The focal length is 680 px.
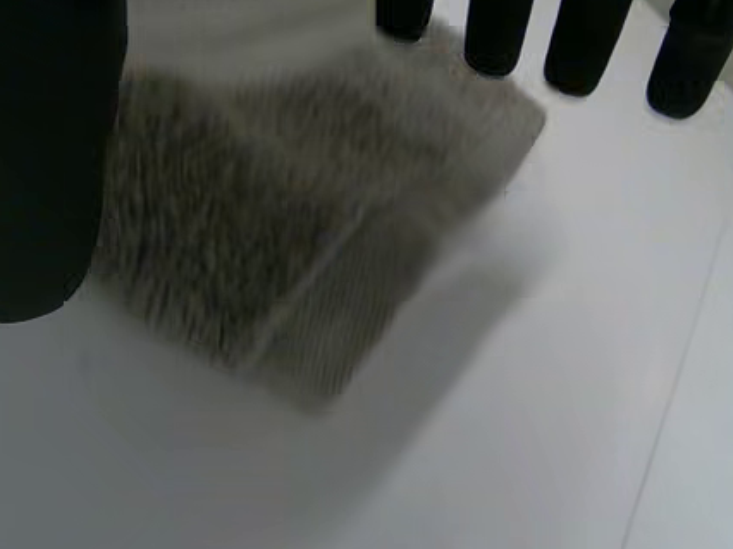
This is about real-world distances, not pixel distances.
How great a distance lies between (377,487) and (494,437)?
42mm

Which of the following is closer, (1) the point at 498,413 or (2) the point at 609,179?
(1) the point at 498,413

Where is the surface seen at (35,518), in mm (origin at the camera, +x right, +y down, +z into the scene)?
(-54, 40, 112)

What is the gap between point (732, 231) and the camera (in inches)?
14.02

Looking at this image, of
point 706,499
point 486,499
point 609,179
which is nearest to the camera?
point 486,499

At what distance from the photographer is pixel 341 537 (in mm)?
140

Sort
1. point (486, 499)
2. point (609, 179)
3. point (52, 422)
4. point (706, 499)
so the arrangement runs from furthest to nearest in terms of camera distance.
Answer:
point (609, 179), point (706, 499), point (486, 499), point (52, 422)

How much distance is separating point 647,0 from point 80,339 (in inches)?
22.43

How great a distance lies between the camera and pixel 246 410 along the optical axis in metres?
0.14

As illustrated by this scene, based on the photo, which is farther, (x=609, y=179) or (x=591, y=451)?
(x=609, y=179)

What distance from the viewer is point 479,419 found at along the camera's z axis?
0.18m

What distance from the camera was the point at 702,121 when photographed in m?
0.44

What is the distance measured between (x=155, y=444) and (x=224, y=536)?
21 mm

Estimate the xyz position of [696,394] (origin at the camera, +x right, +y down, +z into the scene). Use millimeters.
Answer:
(121, 44, 244)

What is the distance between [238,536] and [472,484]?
62 mm

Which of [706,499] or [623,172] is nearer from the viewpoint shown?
[706,499]

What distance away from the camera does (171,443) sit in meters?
0.13

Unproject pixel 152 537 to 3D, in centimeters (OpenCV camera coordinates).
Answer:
(-3.8, 4.6, 12.0)

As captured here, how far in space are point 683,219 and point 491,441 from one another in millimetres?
205

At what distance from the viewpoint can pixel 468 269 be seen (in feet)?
0.69

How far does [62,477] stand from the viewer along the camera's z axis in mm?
118

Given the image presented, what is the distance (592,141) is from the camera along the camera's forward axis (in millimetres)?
314

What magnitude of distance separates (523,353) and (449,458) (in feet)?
0.17
